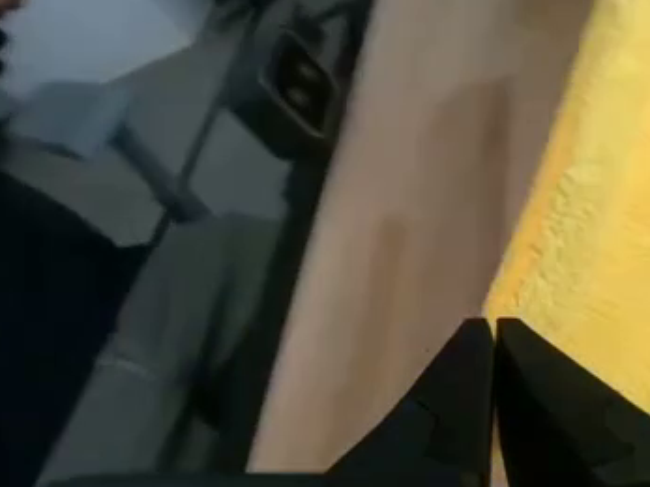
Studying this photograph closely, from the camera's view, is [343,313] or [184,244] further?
[184,244]

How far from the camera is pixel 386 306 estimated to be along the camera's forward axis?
232 mm

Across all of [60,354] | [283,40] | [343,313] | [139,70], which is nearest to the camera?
[343,313]

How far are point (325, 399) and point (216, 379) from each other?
1.316 ft

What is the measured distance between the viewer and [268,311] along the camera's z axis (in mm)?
274

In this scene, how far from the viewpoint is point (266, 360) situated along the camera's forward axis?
0.258m

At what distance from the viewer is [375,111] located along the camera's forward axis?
31.1 centimetres

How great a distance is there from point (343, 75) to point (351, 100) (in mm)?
16

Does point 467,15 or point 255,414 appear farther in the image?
point 467,15

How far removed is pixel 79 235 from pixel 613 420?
76.6 cm

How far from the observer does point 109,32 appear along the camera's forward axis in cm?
247.4

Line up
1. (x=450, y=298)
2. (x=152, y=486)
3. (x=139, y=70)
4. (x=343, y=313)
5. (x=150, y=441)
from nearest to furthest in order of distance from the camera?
(x=152, y=486)
(x=450, y=298)
(x=343, y=313)
(x=150, y=441)
(x=139, y=70)

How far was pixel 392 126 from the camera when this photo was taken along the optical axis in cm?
29.5

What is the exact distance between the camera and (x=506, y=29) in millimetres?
285

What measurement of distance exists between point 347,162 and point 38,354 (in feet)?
1.559

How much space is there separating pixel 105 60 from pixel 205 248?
6.778ft

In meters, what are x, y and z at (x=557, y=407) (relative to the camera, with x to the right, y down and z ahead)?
(0.027, 0.019, 0.068)

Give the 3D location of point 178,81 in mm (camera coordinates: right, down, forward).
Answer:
(-493, -565, 2254)

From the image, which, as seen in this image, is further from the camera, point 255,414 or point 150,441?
point 150,441

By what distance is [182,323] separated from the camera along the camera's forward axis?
654 millimetres

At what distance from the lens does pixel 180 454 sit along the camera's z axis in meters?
0.573

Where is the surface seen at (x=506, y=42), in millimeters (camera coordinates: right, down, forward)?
(86, -96, 279)
